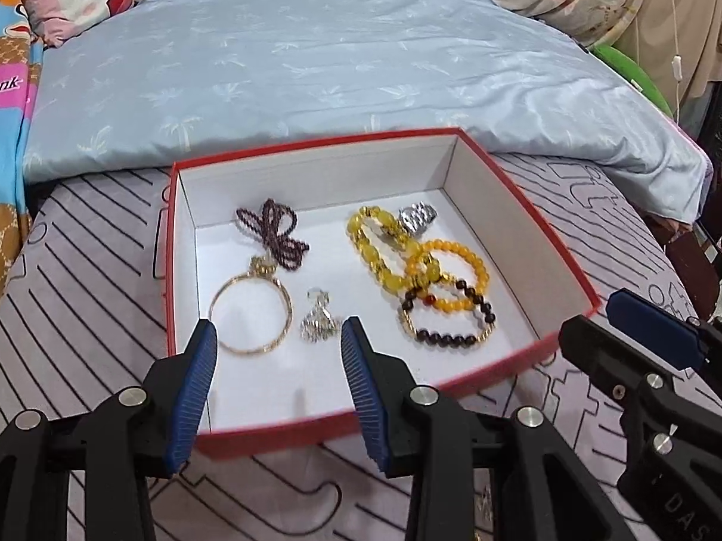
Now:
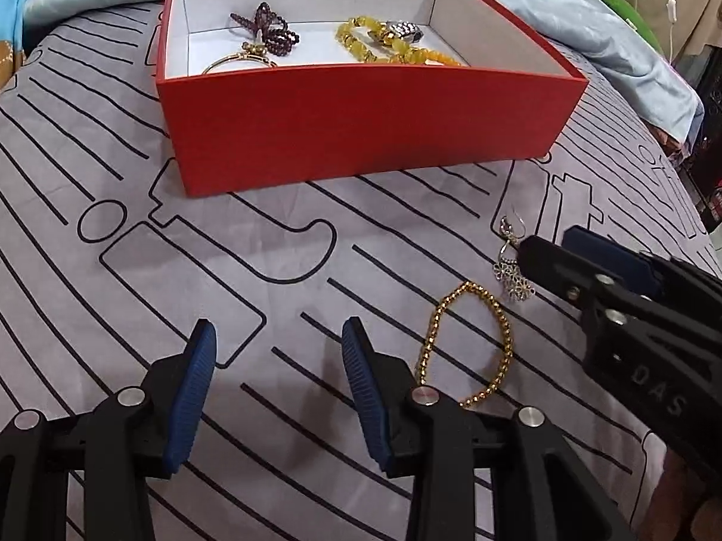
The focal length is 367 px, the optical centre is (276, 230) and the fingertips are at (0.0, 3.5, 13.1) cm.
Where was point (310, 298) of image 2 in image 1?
out of view
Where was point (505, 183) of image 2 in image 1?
[509, 391]
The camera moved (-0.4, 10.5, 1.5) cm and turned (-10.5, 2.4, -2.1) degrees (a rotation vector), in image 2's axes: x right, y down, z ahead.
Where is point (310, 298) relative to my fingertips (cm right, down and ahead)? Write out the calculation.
Same point in image 1: out of view, so can't triangulate
Depth ≈ 14.4 cm
Right of the camera = (x - centre x) · depth / focal length = (310 - 276) · 14.4 / 367 = 1.3 cm
Down from the camera = (y - centre y) · depth / focal length = (298 - 230) · 14.4 / 367 = 2.7 cm
From the fingertips = (right, down, depth) - fingertips = (1.3, 2.7, 14.4) - (0.0, 3.5, 13.1) = (1.3, -0.8, 1.3) cm
Between the fingers? maybe
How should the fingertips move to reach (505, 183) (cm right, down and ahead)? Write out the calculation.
Same point in image 1: (509, 391)
Lens distortion: too large to triangulate
Depth ≈ 17.9 cm
Right of the camera ≈ 13.0 cm
Down from the camera ≈ -2.7 cm
From the fingertips = (right, down, depth) - fingertips = (13.0, -2.7, 17.9) - (0.0, 3.5, 13.1) = (13.0, -6.2, 4.8) cm
Between the fingers? no
